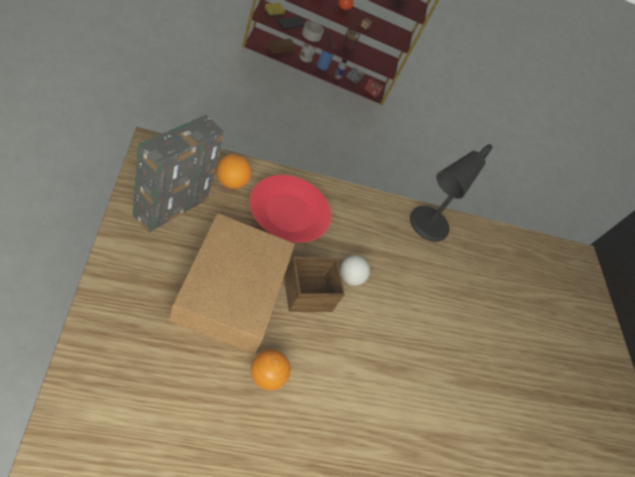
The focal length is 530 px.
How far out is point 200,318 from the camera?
0.980 meters

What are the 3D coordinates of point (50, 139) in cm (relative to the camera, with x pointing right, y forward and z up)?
(-108.0, 215.1, 39.9)

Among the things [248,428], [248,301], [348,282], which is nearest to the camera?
[248,428]

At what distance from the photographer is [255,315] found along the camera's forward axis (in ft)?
3.306

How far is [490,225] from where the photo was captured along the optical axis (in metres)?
1.471

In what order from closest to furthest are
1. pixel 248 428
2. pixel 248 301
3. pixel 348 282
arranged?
1. pixel 248 428
2. pixel 248 301
3. pixel 348 282

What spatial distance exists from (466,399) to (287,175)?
65.4cm

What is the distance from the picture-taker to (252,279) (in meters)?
1.050

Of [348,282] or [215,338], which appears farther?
[348,282]

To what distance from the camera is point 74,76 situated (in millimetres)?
2387

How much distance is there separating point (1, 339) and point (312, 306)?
44.92 inches

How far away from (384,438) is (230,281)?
42.2cm

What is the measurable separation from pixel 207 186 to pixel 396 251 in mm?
478

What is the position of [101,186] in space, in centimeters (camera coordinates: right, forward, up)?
(-85.2, 210.3, 20.6)

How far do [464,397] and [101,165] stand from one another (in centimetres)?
169.3

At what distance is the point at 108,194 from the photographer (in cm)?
209.3

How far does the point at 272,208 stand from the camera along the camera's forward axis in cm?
125.3

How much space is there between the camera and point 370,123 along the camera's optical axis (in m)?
2.865

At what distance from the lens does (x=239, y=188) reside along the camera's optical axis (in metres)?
1.261

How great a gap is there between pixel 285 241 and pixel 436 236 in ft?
1.421

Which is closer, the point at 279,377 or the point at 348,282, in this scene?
the point at 279,377

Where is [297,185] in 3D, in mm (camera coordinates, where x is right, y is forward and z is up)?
(-50, 1303, 130)

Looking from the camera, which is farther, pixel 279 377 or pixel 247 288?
pixel 247 288
